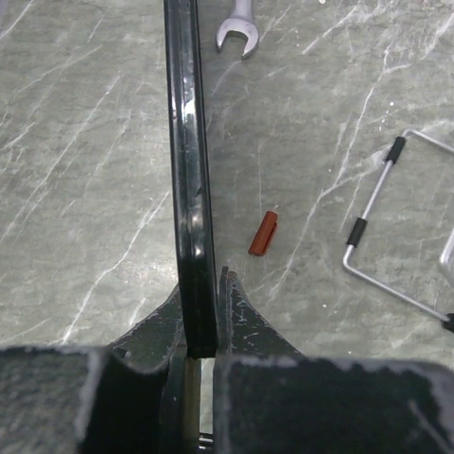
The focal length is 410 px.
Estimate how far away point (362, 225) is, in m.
0.374
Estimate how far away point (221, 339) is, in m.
0.085
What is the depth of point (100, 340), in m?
0.353
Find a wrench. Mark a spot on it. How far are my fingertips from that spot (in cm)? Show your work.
Where the fingertips would meet: at (216, 277), depth ≈ 14.9 cm
Wrench: at (238, 24), depth ≈ 41.6 cm
Ahead = object depth - fingertip depth = 41.6 - 14.9 = 26.7 cm
Right of the fingertips ≈ 1.1 cm
Down from the fingertips ≈ -22.8 cm
Straight-line distance = sqrt(ahead^2 + right^2 + down^2) = sqrt(26.7^2 + 1.1^2 + (-22.8)^2) = 35.1 cm
